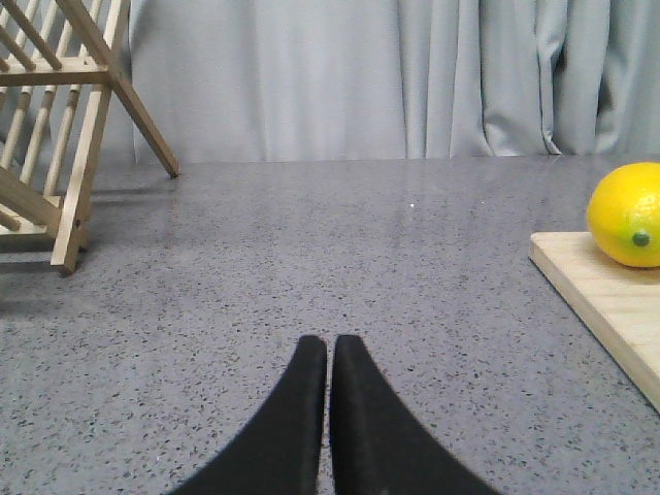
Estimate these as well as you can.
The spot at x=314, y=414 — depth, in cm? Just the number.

8

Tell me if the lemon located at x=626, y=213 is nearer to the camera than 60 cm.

yes

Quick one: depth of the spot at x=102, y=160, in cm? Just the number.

70

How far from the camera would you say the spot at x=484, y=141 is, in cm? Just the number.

69

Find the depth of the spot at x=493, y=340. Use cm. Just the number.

29

